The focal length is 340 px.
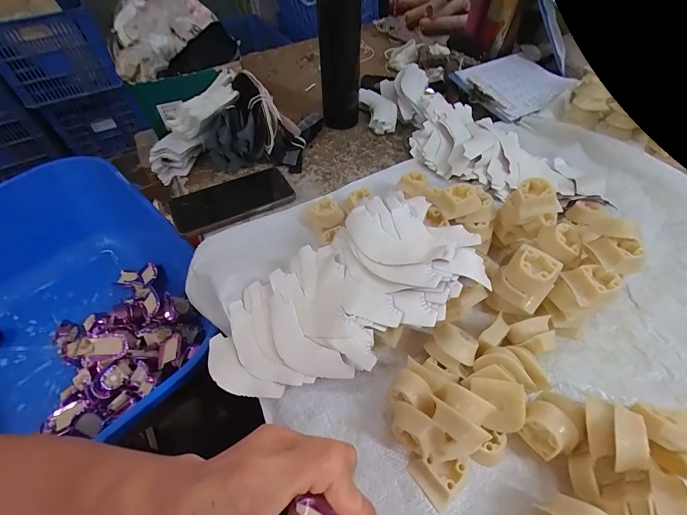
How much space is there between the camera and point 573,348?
343 millimetres

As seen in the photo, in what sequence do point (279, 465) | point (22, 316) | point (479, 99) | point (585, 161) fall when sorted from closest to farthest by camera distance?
point (279, 465), point (585, 161), point (479, 99), point (22, 316)

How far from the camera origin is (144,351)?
54.7 centimetres

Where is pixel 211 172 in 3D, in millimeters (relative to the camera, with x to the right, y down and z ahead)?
(-204, -131, 517)

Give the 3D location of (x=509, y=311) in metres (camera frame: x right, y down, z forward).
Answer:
(0.174, 0.057, 0.352)

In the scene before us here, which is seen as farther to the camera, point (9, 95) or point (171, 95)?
point (9, 95)

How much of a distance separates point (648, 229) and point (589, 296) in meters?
0.244

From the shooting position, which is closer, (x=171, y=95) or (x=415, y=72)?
(x=171, y=95)

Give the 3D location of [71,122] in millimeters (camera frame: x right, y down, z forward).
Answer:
(-1228, -612, 1516)

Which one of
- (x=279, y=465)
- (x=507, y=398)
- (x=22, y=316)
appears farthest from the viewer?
(x=22, y=316)

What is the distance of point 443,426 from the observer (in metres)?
0.248

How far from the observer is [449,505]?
0.264 metres

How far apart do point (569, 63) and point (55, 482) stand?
1.027 metres

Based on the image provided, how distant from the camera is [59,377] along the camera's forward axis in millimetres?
598

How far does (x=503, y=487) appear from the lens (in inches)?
10.63

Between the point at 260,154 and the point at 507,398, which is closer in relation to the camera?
the point at 507,398

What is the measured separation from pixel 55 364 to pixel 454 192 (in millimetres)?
729

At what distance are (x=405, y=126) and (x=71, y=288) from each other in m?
0.755

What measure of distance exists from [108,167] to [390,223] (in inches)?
25.35

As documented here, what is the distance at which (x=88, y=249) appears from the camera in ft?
2.462

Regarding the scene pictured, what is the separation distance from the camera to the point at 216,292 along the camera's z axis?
0.384 metres

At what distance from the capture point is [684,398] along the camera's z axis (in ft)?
1.017

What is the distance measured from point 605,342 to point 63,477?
0.464 m
